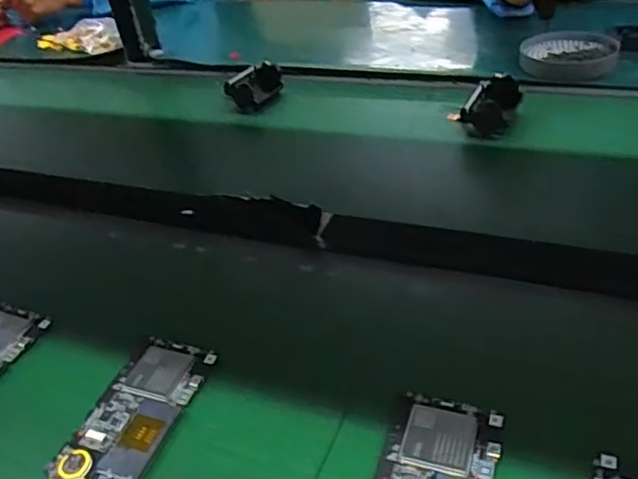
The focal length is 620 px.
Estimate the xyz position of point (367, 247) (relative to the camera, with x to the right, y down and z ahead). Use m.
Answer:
(0.043, 0.008, 0.553)

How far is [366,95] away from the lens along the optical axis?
0.801 metres

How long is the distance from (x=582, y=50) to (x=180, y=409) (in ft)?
2.141

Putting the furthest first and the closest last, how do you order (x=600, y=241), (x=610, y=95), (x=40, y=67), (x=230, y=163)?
(x=40, y=67) → (x=230, y=163) → (x=610, y=95) → (x=600, y=241)

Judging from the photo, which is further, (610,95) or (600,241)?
(610,95)

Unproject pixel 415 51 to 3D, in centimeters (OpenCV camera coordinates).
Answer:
(13.7, -26.8, 88.1)

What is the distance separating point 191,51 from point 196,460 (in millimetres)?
1119

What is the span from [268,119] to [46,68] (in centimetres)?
55.9

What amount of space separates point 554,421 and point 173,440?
28.1 centimetres

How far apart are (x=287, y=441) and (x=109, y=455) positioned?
116mm

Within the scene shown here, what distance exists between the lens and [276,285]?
20.65 inches

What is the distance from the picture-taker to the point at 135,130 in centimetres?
119.1

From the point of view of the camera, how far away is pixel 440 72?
2.666 ft

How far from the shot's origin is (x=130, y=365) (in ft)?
1.524

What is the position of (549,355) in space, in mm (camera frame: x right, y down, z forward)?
(180, 91, 484)

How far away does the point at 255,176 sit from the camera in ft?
2.642

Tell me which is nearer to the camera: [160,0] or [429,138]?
[429,138]

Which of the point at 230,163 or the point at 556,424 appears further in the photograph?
the point at 230,163

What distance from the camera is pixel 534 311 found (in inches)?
19.70

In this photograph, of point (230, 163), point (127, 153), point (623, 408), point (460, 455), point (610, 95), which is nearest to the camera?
point (460, 455)

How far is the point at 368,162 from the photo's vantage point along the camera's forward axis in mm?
715

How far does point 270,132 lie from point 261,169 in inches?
1.94

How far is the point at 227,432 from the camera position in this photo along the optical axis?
1.331 ft
